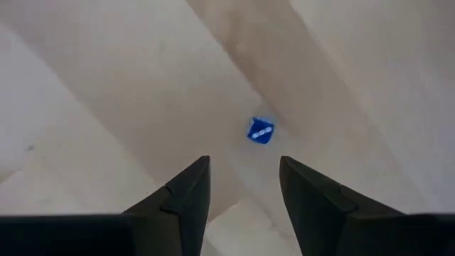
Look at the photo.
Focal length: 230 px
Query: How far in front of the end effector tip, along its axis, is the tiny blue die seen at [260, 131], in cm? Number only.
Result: 4.2
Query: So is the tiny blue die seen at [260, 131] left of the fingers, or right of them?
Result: right
